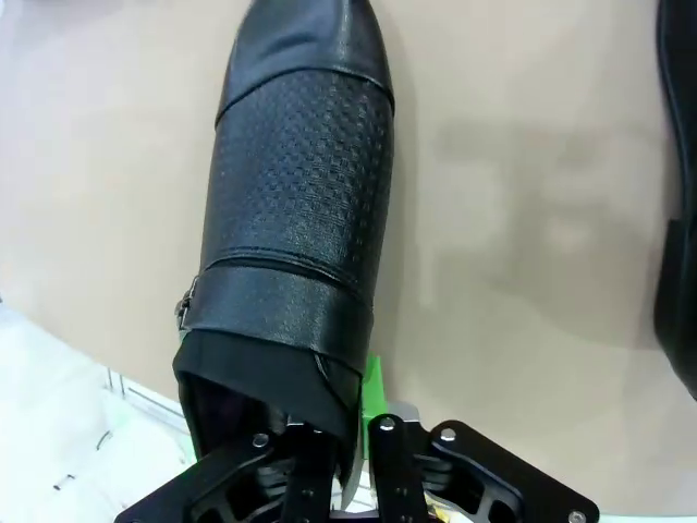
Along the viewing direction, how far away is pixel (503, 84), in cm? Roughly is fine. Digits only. 17
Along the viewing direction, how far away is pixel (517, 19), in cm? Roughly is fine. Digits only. 15
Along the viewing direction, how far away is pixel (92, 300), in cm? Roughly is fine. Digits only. 30
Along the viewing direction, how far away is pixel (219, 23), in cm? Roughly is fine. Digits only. 20
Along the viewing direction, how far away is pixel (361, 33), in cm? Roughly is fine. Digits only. 15
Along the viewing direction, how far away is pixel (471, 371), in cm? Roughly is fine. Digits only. 21
